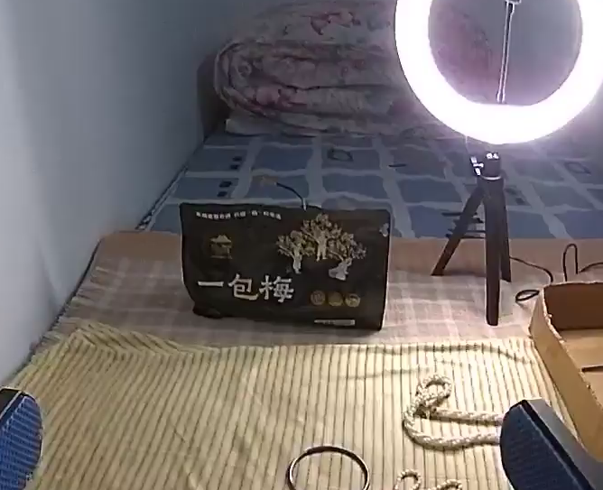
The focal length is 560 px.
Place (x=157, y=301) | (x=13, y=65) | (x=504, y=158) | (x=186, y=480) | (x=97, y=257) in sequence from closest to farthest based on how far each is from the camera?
1. (x=186, y=480)
2. (x=13, y=65)
3. (x=157, y=301)
4. (x=97, y=257)
5. (x=504, y=158)

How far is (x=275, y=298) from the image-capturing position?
0.652 meters

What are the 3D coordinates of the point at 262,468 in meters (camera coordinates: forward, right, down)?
(0.464, -0.033, 0.198)

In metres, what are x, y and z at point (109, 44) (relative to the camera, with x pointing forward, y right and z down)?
(0.797, -0.297, -0.315)

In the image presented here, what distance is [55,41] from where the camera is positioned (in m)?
0.631

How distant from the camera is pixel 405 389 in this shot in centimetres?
55.8

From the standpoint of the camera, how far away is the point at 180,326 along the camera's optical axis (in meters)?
0.656

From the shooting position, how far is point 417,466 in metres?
0.465

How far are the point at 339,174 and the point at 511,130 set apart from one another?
22.74 inches

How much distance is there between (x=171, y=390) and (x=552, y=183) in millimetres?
961

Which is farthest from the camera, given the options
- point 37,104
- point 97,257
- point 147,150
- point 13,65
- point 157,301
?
point 147,150

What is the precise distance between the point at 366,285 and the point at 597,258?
0.440 meters

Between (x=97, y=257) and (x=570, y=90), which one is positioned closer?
(x=570, y=90)

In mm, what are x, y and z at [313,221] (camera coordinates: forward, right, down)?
(614, 14, -26)

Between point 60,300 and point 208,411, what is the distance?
0.967 feet

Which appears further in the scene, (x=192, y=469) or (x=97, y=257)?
(x=97, y=257)

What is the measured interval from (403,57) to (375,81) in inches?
32.22

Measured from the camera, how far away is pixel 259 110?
4.526 feet

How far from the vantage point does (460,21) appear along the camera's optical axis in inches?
22.35

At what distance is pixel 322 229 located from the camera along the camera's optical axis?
0.617 m

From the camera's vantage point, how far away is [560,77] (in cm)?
58.1

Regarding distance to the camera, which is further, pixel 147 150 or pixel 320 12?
pixel 320 12

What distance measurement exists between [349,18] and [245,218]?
0.901 m
